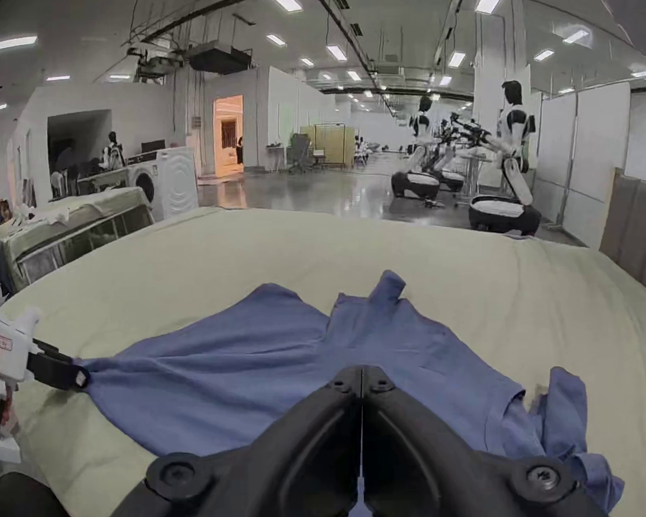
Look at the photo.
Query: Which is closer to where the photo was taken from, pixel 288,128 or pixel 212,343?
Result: Pixel 212,343.
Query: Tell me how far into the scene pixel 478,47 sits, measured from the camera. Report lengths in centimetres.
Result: 382 cm.
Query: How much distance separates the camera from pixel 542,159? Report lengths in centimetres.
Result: 269 cm.
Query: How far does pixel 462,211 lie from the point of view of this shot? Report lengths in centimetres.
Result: 308 cm.
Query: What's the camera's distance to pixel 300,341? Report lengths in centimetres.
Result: 38 cm.
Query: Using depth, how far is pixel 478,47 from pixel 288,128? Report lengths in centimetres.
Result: 559 cm.
